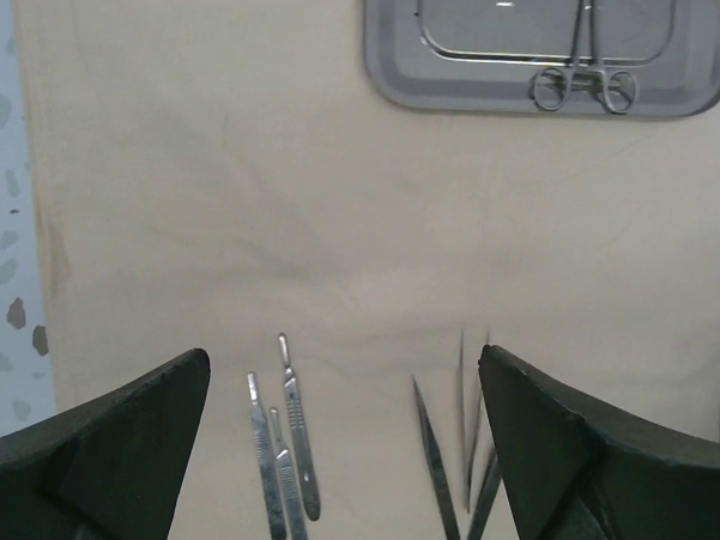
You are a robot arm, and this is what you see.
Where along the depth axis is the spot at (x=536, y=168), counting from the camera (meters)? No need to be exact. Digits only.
0.31
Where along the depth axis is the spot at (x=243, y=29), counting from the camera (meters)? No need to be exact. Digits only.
0.30
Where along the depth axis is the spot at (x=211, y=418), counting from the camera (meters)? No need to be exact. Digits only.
0.32
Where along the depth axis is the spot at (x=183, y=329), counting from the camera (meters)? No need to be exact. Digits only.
0.31
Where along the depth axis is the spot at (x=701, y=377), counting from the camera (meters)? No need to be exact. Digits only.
0.32
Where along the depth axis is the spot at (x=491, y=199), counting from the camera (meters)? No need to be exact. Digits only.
0.31
